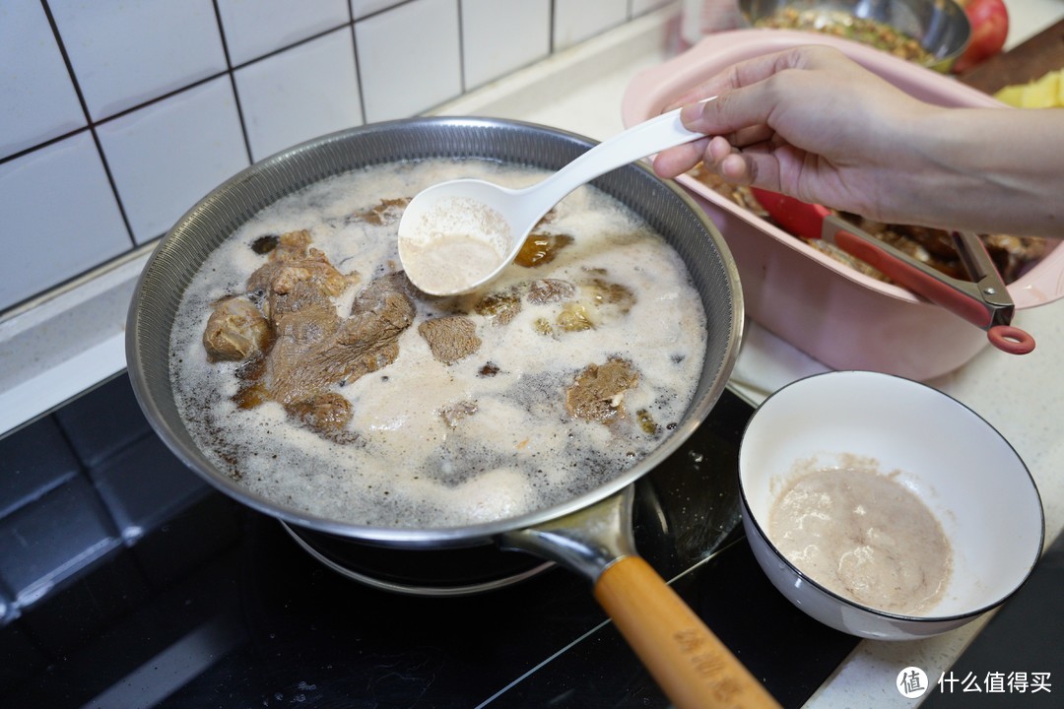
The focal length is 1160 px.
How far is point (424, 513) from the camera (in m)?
0.557
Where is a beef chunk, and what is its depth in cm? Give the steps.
Pixel: (309, 335)
Opposite edges: (210, 354), (412, 303)
Size in the image = √((412 - 210)² + (354 - 303)²) = 208 px
True size ≈ 11.1 cm
Distance = focal length × true size / size in the image = 1160 × 11.1 / 208 = 61.9 cm
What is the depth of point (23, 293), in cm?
69.3
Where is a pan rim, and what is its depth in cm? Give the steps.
Pixel: (428, 533)
Opposite edges: (125, 354), (730, 366)
Size in the image = √((730 - 125)² + (366 - 354)²) = 605 px
True size ≈ 27.0 cm
Distance = focal length × true size / size in the image = 1160 × 27.0 / 605 = 51.8 cm
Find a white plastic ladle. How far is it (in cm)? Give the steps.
Pixel: (507, 216)
Opposite edges: (403, 265), (709, 98)
Size in the image = √((709 - 403)² + (265 - 98)²) = 349 px
True size ≈ 19.9 cm
Distance = focal length × true size / size in the image = 1160 × 19.9 / 349 = 66.1 cm
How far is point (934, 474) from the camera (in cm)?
64.6
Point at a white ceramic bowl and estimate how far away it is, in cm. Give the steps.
Pixel: (925, 467)
Opposite edges: (753, 418), (1035, 560)
Size in the image = √((1035 - 753)² + (560 - 418)²) = 316 px
True size ≈ 17.3 cm
Distance = focal length × true size / size in the image = 1160 × 17.3 / 316 = 63.5 cm
